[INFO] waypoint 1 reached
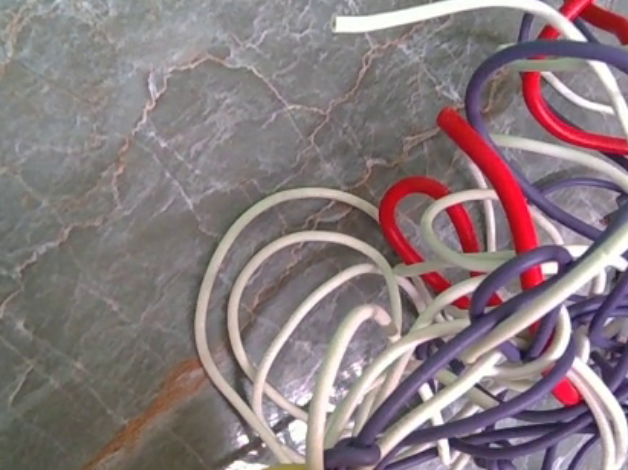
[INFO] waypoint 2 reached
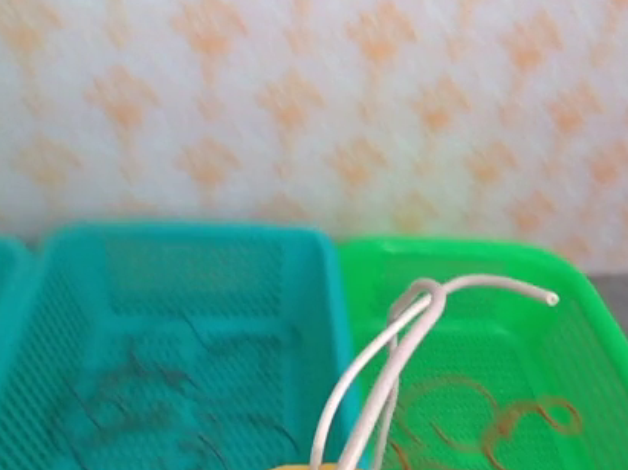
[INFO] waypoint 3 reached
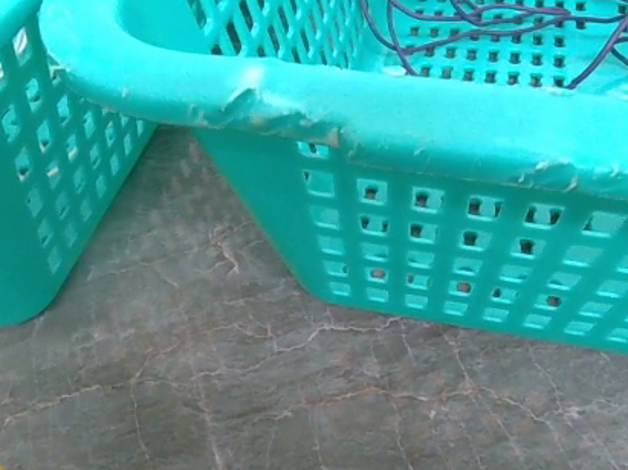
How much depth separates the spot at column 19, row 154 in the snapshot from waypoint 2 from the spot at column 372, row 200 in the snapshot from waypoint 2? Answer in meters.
0.104 metres, approximately.
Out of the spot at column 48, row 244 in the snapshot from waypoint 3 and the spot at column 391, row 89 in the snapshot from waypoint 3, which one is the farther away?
It's the spot at column 48, row 244 in the snapshot from waypoint 3.
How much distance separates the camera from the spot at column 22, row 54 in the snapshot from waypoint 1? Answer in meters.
It's 0.091 metres away.
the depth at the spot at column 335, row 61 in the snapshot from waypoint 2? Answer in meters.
It's 0.525 metres away.
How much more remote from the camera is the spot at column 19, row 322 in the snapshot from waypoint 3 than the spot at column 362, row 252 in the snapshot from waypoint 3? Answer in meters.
Just about 0.041 metres.
